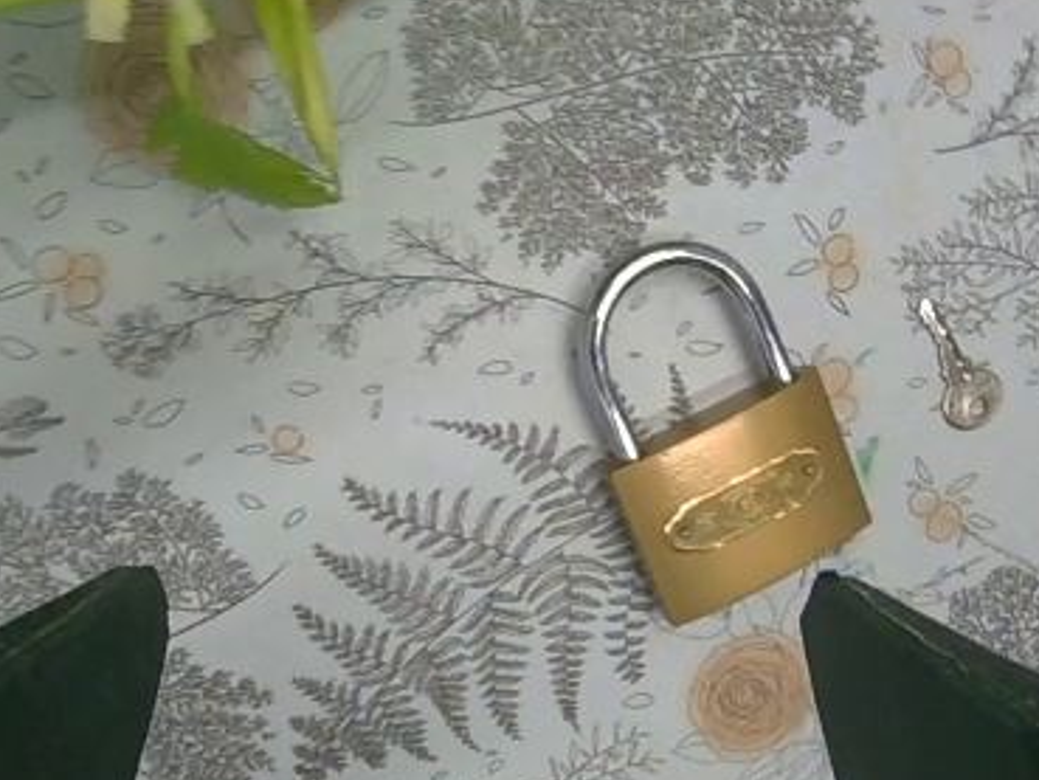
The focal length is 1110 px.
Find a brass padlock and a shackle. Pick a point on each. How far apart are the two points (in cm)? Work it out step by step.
Brass padlock: pixel (753, 497), depth ≈ 30.5 cm
Shackle: pixel (665, 257), depth ≈ 29.9 cm
Gap in the image plane ≈ 7.0 cm
Depth gap = 30.5 - 29.9 = 0.6 cm
Total distance = sqrt(gap in the image plane^2 + depth gap^2) = sqrt(7.0^2 + 0.6^2) = 7.0 cm
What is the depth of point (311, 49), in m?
0.191
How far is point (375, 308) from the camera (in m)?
0.290
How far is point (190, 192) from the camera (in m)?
0.275
